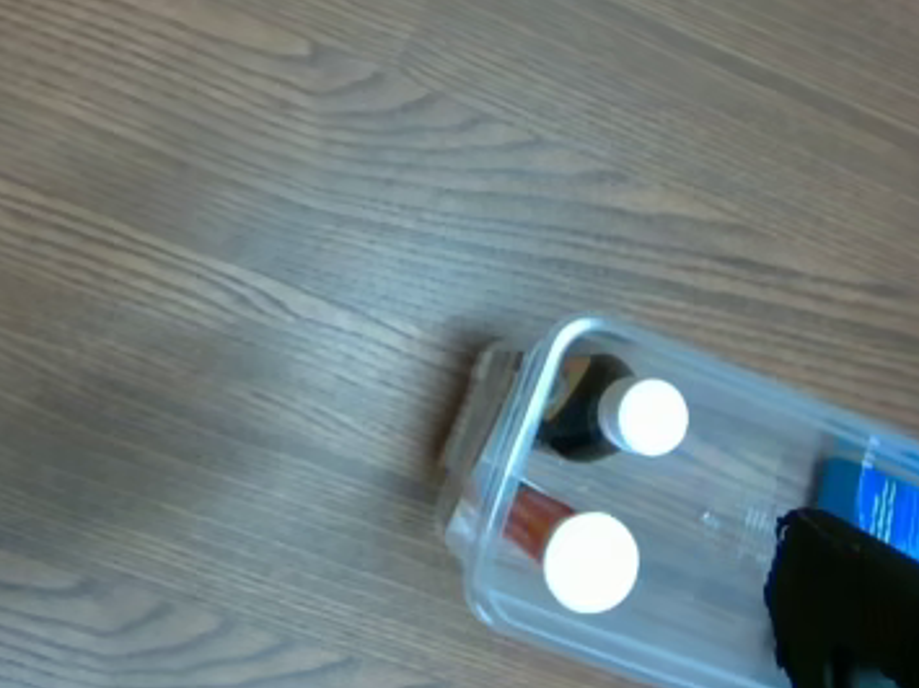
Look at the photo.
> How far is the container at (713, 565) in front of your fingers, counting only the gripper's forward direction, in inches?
10.2 in.
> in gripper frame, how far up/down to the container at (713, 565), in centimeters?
Down: 28.4 cm.
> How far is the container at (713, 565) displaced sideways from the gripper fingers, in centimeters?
Right: 18.7 cm.
